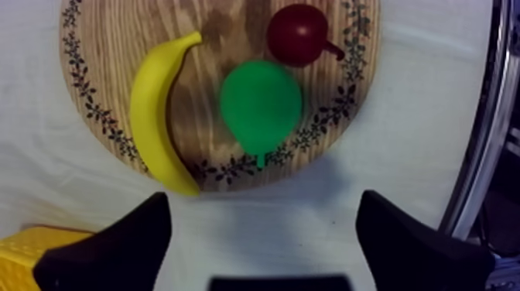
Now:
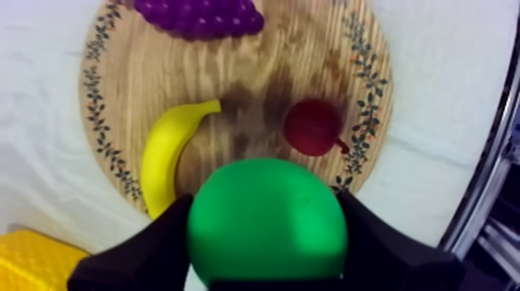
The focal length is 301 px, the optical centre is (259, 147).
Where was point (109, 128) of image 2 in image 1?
[95, 90]
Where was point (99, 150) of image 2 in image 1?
[89, 115]
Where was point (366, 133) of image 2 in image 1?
[358, 35]
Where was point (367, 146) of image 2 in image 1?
[363, 48]
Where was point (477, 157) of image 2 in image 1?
[484, 52]
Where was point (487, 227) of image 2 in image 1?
[513, 131]
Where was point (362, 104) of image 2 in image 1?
[347, 6]
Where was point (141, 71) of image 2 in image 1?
[118, 24]
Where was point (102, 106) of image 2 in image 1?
[85, 69]
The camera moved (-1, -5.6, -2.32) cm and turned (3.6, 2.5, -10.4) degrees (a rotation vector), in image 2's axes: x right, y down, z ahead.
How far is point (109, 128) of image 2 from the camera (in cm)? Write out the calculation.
Same point in image 1: (95, 90)
Lens distortion: too large to triangulate
Depth by eye ≈ 30.8 cm
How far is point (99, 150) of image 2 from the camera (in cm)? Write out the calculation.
Same point in image 1: (89, 115)
Lens distortion: too large to triangulate
Depth by eye ≈ 31.5 cm
